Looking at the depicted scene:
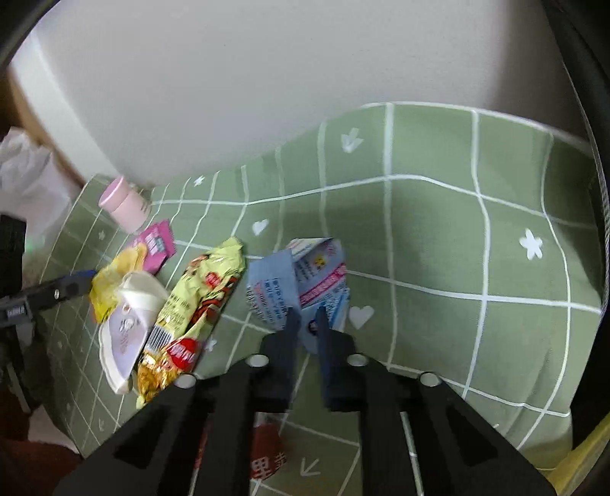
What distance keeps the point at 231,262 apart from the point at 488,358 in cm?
16.5

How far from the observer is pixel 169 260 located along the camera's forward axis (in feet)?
0.67

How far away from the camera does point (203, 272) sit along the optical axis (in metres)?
0.16

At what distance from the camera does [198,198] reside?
9.12 inches

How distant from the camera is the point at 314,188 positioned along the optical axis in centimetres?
14.3

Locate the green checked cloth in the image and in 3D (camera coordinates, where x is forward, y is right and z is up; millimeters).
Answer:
[439, 248], at (87, 56, 3)

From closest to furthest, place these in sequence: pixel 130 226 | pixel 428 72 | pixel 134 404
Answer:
pixel 428 72
pixel 134 404
pixel 130 226

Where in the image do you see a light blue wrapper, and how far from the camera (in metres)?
(301, 275), 0.126 metres

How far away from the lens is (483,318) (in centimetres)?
7.2

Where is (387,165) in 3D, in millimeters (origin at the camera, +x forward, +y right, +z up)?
(102, 39, 43)

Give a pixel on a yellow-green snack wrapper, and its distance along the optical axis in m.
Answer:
[202, 298], 0.151 m

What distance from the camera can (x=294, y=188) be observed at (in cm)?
16.0

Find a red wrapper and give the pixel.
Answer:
(263, 454)

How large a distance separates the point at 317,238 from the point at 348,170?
0.04 metres

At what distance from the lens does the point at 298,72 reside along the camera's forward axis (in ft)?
0.41

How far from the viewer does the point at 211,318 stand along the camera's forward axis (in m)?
0.14

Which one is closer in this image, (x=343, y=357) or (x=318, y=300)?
(x=343, y=357)

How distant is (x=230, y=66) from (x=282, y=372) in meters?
0.20

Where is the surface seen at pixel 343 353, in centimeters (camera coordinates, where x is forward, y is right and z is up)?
(8.3, 1.5, -3.7)

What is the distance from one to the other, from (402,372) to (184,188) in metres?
0.28

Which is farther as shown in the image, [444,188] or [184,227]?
[184,227]
